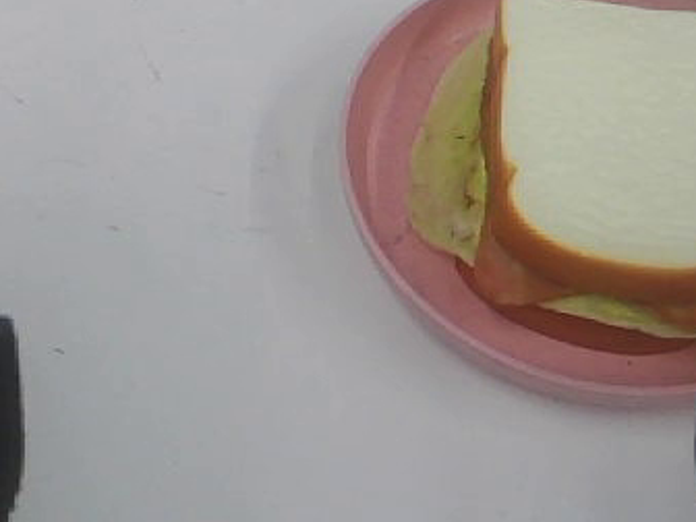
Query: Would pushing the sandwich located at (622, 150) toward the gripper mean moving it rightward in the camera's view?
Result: No.
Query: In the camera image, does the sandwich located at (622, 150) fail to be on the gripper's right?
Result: No.
